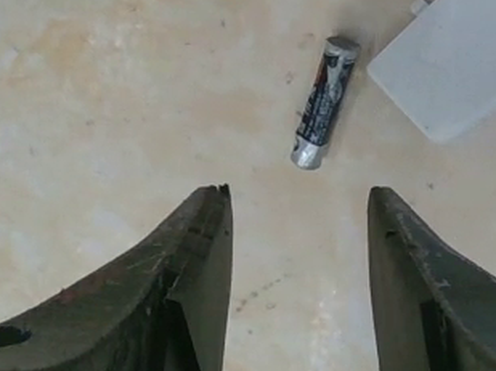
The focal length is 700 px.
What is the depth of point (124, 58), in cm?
22.9
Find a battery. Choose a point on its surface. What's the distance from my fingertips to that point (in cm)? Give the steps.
Where the fingertips would meet: at (294, 198), depth ~ 14.9 cm
Battery: at (339, 50), depth ~ 20.1 cm
Forward = object depth - fingertip depth = 20.1 - 14.9 = 5.2 cm
Right of the fingertips ~ 1.1 cm
Down from the fingertips ~ -3.5 cm
Straight-line distance = sqrt(forward**2 + right**2 + down**2) = sqrt(5.2**2 + 1.1**2 + (-3.5)**2) = 6.4 cm
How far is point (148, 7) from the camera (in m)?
0.220
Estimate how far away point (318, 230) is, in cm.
23.5
